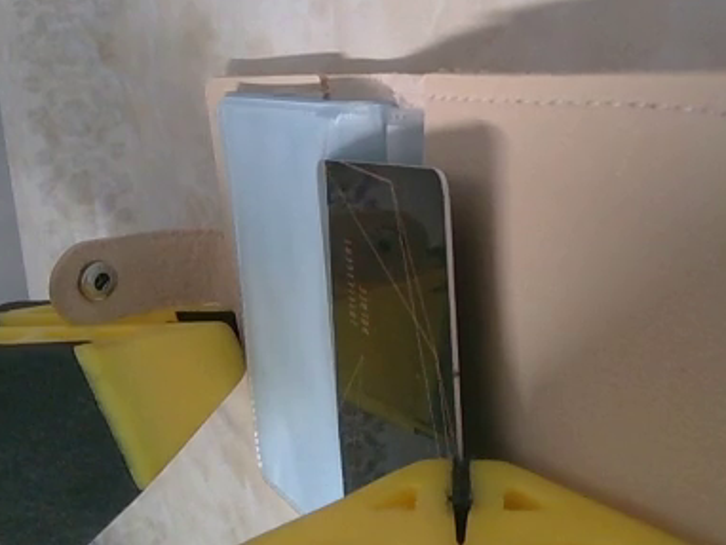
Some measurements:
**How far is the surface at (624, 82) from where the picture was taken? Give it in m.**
Maybe 0.080 m.

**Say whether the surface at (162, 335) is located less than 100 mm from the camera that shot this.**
No

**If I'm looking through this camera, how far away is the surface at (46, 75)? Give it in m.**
About 0.380 m from the camera.

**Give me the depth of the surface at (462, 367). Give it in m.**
Its depth is about 0.113 m.

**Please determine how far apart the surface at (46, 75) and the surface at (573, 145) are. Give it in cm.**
About 35.4 cm, straight-line.

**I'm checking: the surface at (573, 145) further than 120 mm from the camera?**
No

